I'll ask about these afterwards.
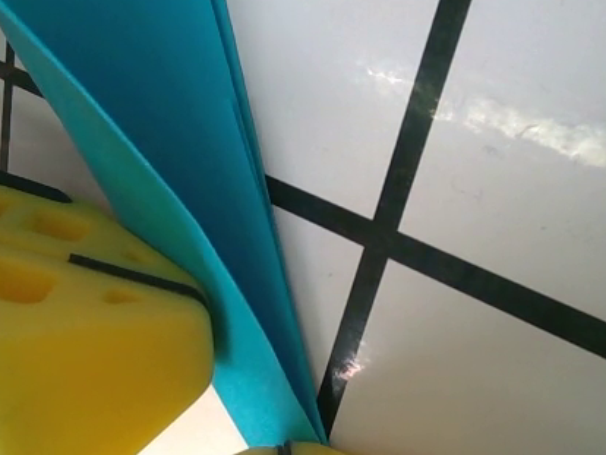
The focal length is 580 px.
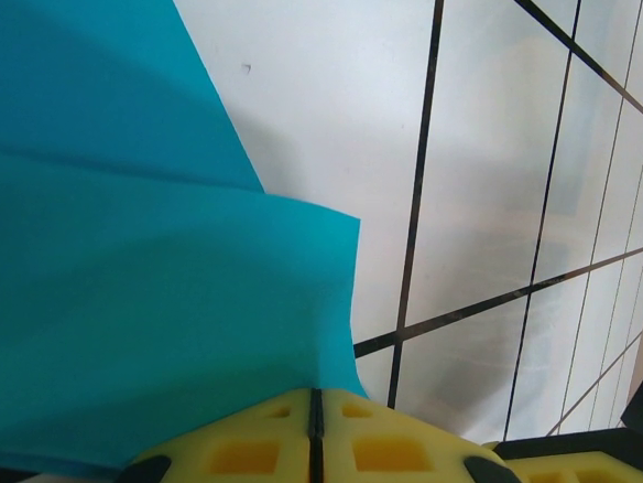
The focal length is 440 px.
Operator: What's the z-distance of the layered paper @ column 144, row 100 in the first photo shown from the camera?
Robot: 9.2 cm
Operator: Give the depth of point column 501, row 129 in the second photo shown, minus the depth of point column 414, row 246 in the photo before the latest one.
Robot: 6.6 cm
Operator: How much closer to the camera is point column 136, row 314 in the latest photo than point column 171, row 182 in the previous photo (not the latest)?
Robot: 3.2 cm
